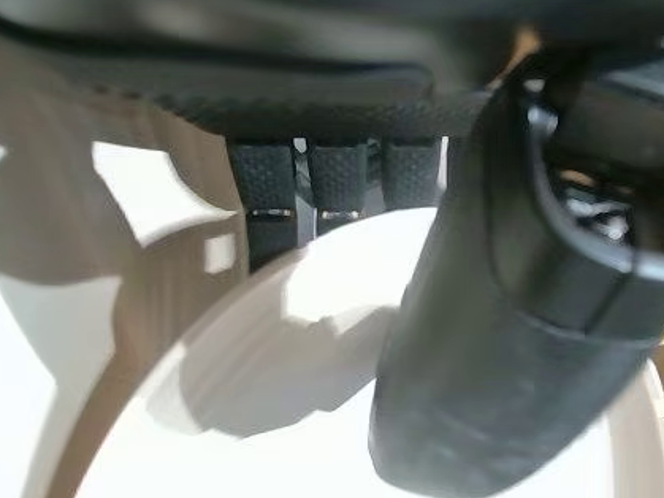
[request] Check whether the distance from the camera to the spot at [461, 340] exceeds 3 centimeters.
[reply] yes
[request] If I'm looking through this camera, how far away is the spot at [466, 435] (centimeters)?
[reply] 7.3 centimeters
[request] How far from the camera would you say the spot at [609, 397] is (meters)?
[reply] 0.062 meters
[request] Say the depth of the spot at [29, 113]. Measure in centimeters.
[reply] 14.0 centimeters
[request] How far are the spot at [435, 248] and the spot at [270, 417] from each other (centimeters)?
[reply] 7.9 centimeters
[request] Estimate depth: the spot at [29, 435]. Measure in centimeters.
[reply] 13.1 centimeters
